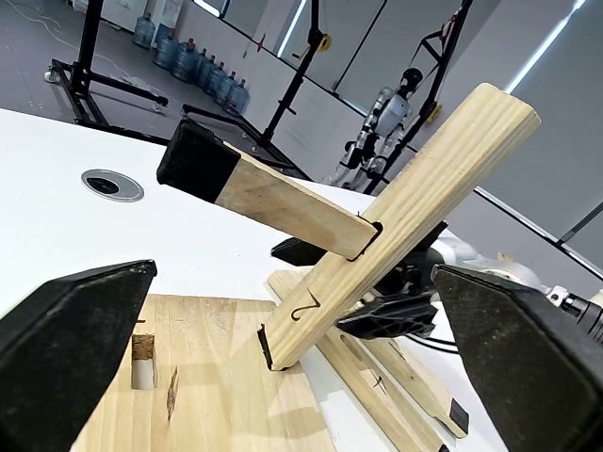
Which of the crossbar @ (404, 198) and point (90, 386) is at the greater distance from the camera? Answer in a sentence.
Of the crossbar @ (404, 198) and point (90, 386), the one farther from the camera is the crossbar @ (404, 198).
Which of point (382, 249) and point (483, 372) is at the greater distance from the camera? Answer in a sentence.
Of point (382, 249) and point (483, 372), the one farther from the camera is point (382, 249).
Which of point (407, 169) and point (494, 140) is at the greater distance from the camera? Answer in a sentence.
Of point (407, 169) and point (494, 140), the one farther from the camera is point (407, 169).
